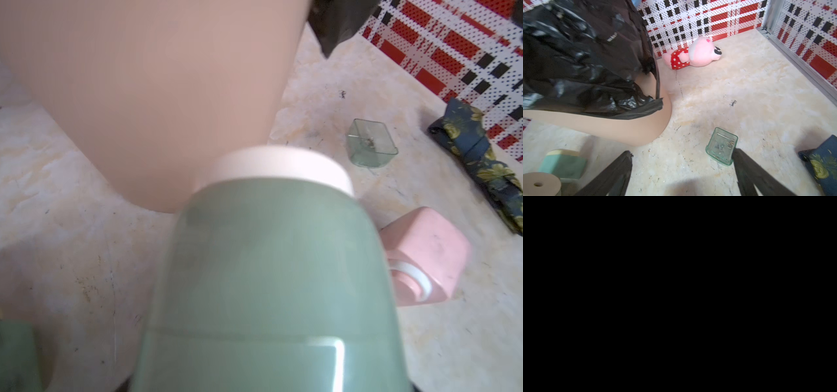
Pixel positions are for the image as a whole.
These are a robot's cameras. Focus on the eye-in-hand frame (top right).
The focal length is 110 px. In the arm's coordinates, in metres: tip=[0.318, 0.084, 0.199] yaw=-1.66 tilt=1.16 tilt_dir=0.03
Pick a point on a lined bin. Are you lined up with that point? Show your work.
Lined bin: at (625, 130)
Spot straight below the gripper: (705, 178)
Offset right in the image ≈ -0.150 m
Offset up in the image ≈ 0.074 m
Image right, in the arm's axes = (cos(yaw), sin(yaw)) = (cos(-1.66), sin(-1.66)) = (-0.089, -0.996)
Image up, in the arm's axes = (-sin(yaw), cos(yaw)) = (0.996, -0.089)
Move = offset right × image right + offset up × image up = -0.150 × (-0.089, -0.996) + 0.074 × (0.996, -0.089) = (0.087, 0.143) m
New position = tip + move = (0.318, 0.084) + (0.087, 0.143) = (0.405, 0.227) m
Length of the move = √(0.087² + 0.143²) = 0.167 m
Lined up (within 0.02 m)? 0.167 ≥ 0.02, so no
